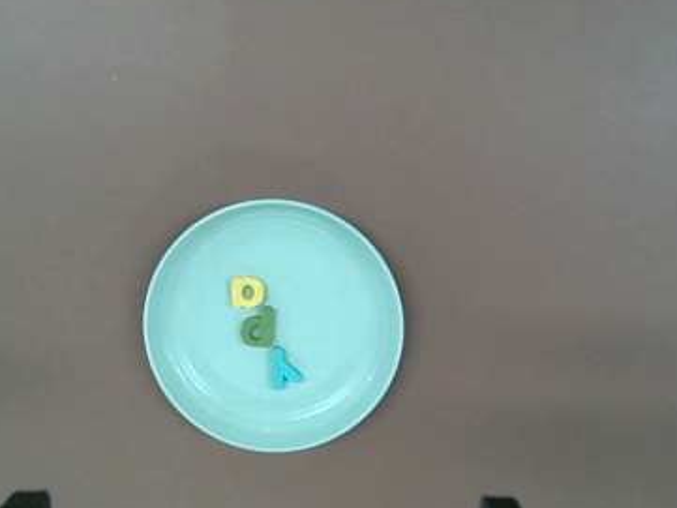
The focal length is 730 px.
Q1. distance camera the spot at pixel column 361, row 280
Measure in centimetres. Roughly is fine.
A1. 56

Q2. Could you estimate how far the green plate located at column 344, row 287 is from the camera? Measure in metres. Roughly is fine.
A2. 0.57

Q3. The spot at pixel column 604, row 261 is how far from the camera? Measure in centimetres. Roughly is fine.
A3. 57

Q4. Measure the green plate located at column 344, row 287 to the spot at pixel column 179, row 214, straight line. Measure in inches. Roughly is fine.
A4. 6

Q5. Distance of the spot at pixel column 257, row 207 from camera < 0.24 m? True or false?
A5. False

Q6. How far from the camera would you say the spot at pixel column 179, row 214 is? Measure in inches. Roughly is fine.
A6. 22

